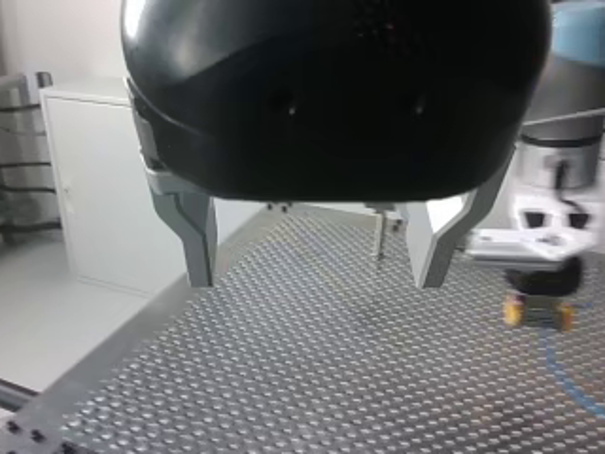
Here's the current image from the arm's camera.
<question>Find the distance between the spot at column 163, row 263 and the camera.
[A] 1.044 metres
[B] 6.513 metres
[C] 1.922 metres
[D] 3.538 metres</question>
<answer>C</answer>
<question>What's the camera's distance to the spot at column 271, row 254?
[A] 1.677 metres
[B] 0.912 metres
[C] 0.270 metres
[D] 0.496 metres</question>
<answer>B</answer>
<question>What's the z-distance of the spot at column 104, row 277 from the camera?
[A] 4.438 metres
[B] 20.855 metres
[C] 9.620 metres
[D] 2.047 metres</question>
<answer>D</answer>
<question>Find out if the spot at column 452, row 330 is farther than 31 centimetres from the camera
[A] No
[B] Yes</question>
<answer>B</answer>
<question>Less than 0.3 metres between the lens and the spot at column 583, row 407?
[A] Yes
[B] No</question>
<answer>B</answer>
